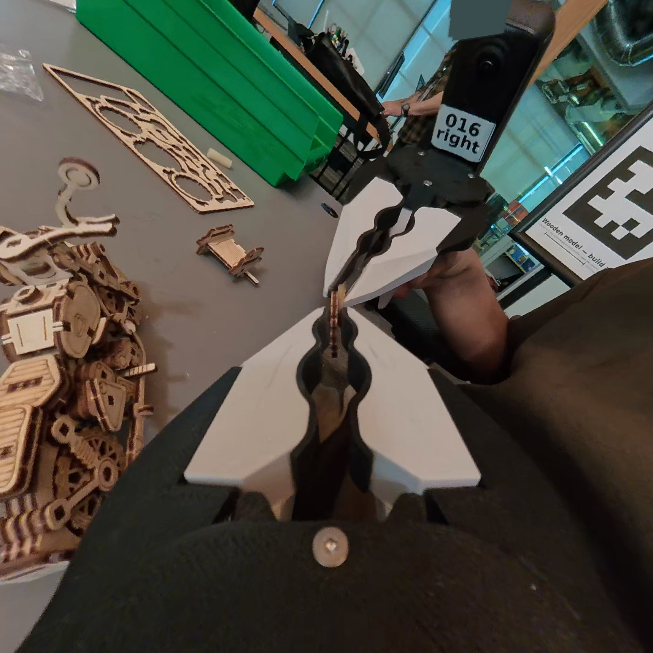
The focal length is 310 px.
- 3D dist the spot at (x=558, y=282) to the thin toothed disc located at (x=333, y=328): 123 in
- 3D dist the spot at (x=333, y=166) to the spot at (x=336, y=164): 1 in
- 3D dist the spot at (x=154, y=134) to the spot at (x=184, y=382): 11 in
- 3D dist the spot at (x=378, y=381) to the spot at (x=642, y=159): 32 in
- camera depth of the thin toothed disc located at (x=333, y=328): 5 in
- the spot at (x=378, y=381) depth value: 3 in
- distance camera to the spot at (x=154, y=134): 12 in
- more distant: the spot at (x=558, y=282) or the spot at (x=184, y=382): the spot at (x=558, y=282)
